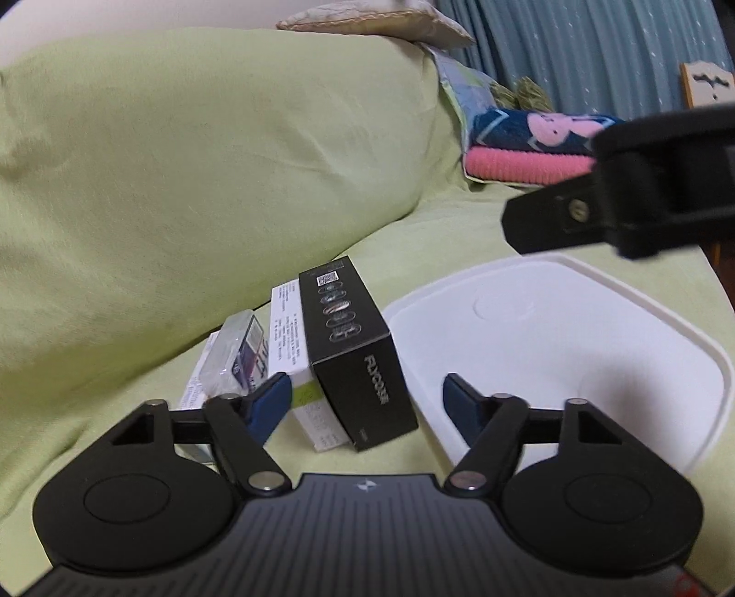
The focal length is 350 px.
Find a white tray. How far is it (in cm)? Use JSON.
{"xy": [547, 330], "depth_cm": 25.2}
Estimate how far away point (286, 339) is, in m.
0.21
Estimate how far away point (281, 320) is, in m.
0.23
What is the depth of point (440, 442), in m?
0.18
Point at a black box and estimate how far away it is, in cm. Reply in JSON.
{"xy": [350, 349], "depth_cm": 16.9}
